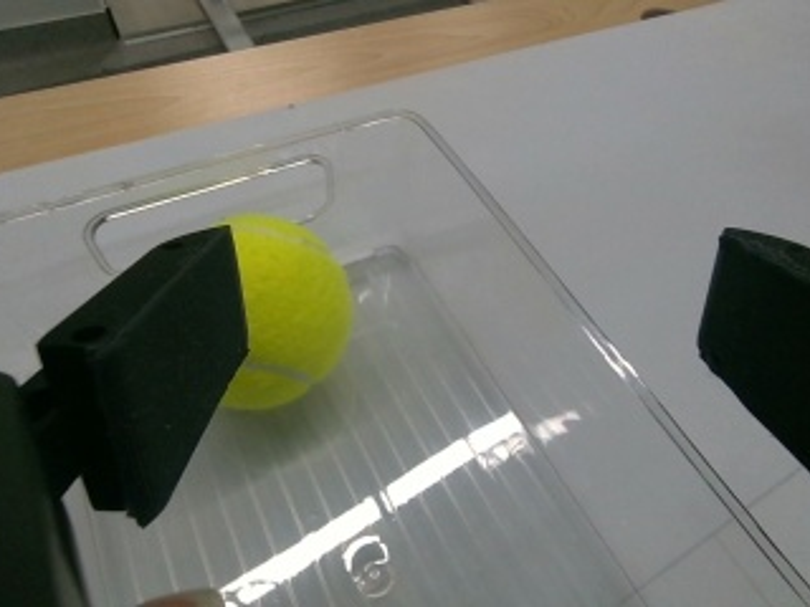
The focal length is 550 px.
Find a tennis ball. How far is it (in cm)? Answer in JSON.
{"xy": [294, 282], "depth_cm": 16.9}
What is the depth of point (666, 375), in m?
0.24
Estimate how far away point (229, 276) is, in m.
0.09
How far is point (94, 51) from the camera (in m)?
1.42
